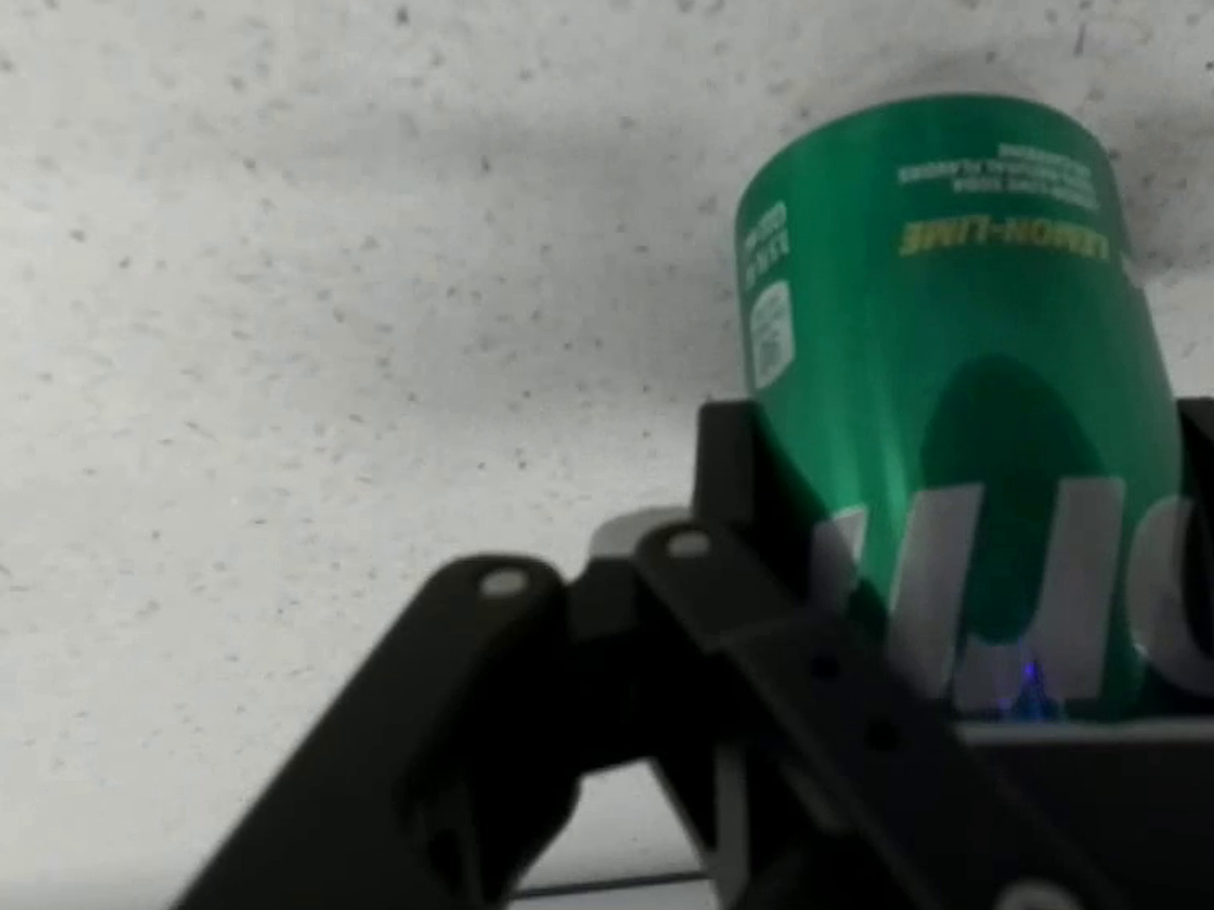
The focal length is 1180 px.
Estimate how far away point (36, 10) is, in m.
0.154
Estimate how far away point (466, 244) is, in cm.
19.6
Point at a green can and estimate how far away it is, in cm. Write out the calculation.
Location: (961, 387)
Endpoints: (793, 481), (1166, 379)
Apparent span = sqrt((1166 - 793)**2 + (481 - 379)**2) = 387 px
True span ~ 4.7 cm
Depth = focal length * true span / apparent span = 1180 * 4.7 / 387 = 14.3 cm
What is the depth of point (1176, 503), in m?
0.135
